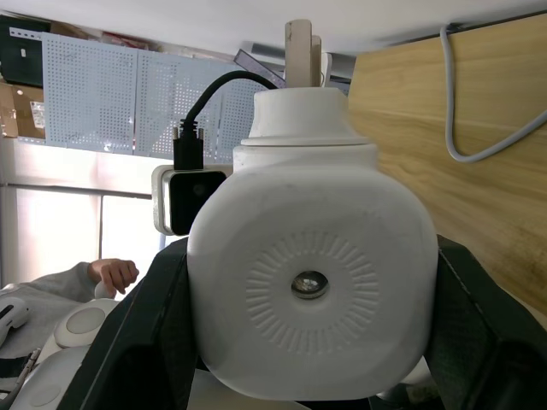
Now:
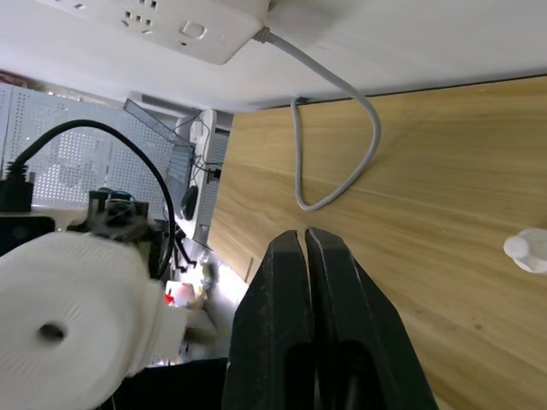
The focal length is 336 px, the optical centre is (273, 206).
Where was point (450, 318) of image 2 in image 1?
out of view
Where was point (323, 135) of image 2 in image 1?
[489, 68]
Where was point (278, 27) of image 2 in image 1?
out of view
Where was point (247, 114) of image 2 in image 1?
[375, 53]
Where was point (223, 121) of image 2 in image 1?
[339, 66]
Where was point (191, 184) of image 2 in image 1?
hidden
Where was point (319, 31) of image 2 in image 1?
out of view
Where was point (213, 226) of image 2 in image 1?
hidden
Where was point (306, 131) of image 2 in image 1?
[461, 66]
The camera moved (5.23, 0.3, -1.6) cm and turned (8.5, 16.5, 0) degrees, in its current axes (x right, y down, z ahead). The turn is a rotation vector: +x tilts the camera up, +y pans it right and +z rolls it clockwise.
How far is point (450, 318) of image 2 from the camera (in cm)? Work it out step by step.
In image 1: out of view, so can't triangulate
Estimated depth ≈ 24.8 cm
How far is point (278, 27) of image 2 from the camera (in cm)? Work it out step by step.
In image 1: out of view, so can't triangulate
Estimated depth ≈ 25.4 cm
